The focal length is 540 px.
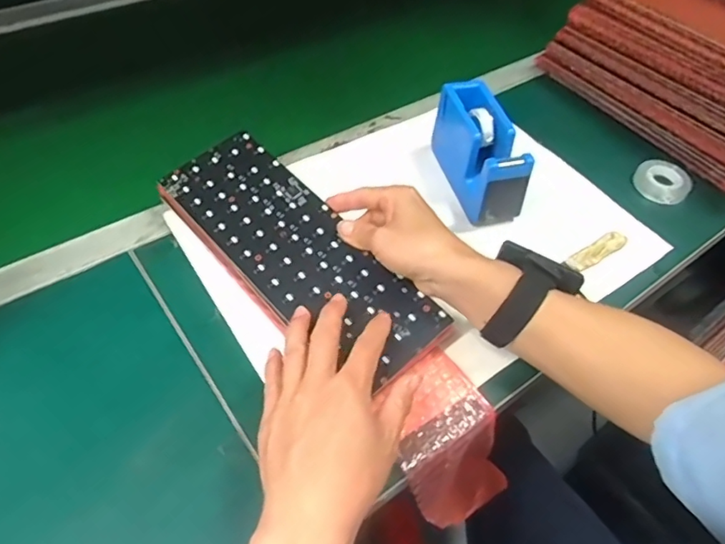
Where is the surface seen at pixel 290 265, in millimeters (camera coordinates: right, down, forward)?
(-57, -5, 441)

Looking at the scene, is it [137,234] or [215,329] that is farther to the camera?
[137,234]

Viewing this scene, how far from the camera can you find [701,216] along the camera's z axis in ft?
1.73

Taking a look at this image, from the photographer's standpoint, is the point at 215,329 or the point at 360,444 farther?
the point at 215,329

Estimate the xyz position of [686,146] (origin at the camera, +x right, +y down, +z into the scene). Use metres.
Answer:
(0.356, -0.138, 0.563)

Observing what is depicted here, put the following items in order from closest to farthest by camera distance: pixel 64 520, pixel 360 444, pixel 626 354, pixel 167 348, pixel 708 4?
pixel 360 444, pixel 626 354, pixel 64 520, pixel 167 348, pixel 708 4

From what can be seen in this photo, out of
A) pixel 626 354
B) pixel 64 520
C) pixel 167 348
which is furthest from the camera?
pixel 167 348

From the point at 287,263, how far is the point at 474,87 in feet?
0.85

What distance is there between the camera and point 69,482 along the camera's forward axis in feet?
1.39

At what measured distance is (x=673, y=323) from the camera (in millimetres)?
1397

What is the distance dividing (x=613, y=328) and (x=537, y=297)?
0.183ft

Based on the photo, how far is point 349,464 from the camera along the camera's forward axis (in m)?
0.30

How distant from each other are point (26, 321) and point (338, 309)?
0.858 ft

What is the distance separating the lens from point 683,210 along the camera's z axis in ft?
1.73

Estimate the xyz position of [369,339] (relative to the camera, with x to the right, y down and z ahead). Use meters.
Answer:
(0.005, 0.045, 0.363)

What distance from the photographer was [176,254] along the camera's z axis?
48.6 cm

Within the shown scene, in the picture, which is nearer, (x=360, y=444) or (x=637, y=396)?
(x=360, y=444)

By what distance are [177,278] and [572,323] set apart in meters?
0.32

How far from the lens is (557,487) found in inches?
25.19

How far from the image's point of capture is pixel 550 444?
3.080ft

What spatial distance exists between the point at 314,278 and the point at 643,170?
376 mm

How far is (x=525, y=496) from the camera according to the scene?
2.097ft

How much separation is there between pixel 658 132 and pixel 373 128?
1.064 feet
